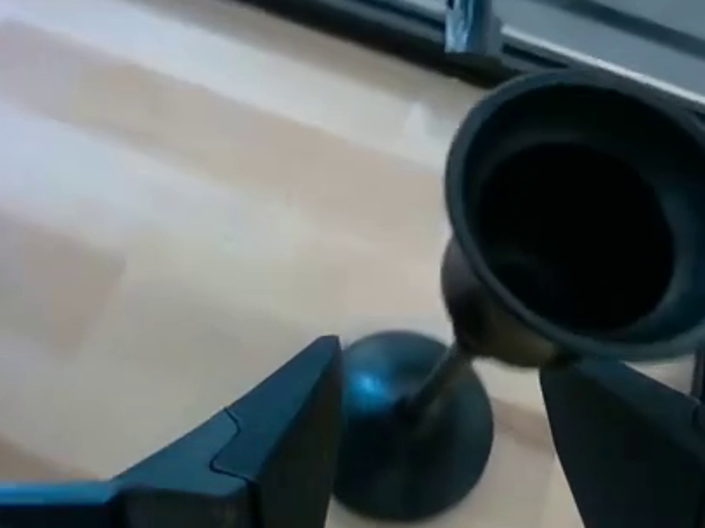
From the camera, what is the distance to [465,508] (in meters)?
0.20

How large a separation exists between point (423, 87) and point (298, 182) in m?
0.08

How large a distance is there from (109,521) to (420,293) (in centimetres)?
19.8

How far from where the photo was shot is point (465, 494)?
19.4 centimetres

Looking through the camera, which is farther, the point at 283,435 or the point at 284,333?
the point at 284,333

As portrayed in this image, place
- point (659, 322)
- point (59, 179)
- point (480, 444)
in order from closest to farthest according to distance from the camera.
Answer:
point (659, 322), point (480, 444), point (59, 179)

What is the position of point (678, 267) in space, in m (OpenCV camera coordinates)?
(0.036, 0.000, 0.060)

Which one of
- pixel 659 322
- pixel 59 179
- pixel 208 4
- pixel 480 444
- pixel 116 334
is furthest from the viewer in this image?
pixel 208 4

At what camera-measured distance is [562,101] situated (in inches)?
2.39

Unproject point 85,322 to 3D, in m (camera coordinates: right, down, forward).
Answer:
(-0.100, 0.022, 0.221)

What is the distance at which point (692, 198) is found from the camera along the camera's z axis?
5.9 centimetres

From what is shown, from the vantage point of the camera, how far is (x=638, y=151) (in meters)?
0.06

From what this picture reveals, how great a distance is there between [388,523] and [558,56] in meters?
0.21

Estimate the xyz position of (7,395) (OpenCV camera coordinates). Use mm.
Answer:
(-122, 47, 210)

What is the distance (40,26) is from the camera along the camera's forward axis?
0.897 feet

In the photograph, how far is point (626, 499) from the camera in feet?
0.24

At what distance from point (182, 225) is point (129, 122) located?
0.06 meters

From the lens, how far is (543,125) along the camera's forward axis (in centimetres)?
6.3

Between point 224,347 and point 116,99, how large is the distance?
4.92 inches

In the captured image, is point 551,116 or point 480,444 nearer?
point 551,116

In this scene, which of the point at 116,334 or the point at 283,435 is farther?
the point at 116,334

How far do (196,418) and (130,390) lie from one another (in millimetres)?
26

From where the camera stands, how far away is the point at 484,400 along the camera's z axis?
204 mm
